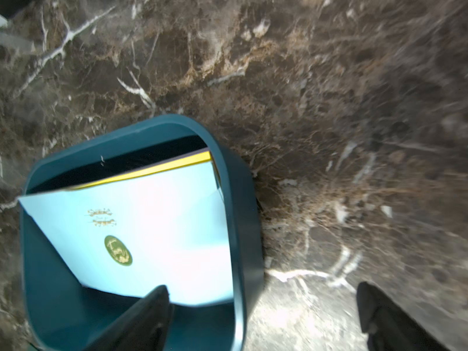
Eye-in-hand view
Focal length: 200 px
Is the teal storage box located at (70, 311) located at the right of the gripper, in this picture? Nope.
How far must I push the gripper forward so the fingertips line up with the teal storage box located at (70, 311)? 2.1 in.
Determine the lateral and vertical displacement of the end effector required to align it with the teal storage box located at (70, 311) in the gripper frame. Left by 7.5 in, then down by 4.1 in.
